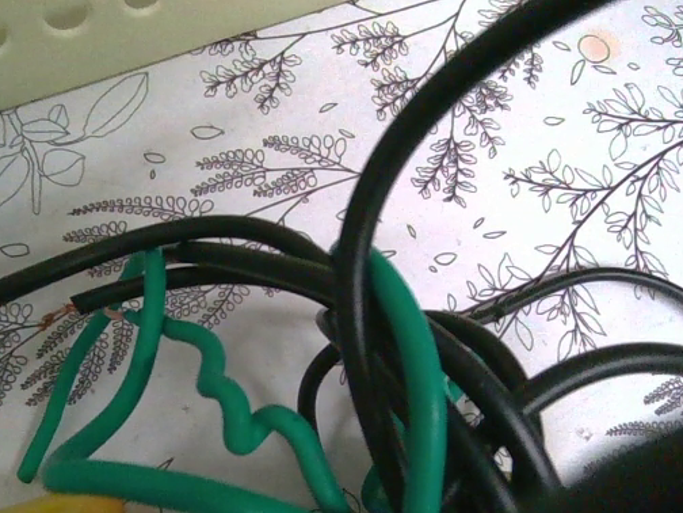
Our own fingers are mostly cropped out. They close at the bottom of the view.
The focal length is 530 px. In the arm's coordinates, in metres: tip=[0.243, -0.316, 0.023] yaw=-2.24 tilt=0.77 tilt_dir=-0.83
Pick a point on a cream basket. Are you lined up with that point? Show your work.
Cream basket: pixel (56, 40)
Spot straight below the gripper: (299, 503)
Error right in the image ~ -0.047 m
Error up in the image ~ 0.084 m
Image right, in the arm's axes = (cos(yaw), sin(yaw)) = (cos(-2.24), sin(-2.24)) = (-0.620, -0.784)
Image up, in the arm's axes = (-sin(yaw), cos(yaw)) = (0.784, -0.620)
Move = error right * image right + error up * image up = -0.047 * (-0.620, -0.784) + 0.084 * (0.784, -0.620) = (0.095, -0.015) m
Goal = tip + move = (0.243, -0.316) + (0.095, -0.015) = (0.338, -0.331) m
Length of the move = sqrt(0.095**2 + (-0.015)**2) = 0.096 m
Lined up (within 0.02 m)? 0.096 >= 0.02, so no
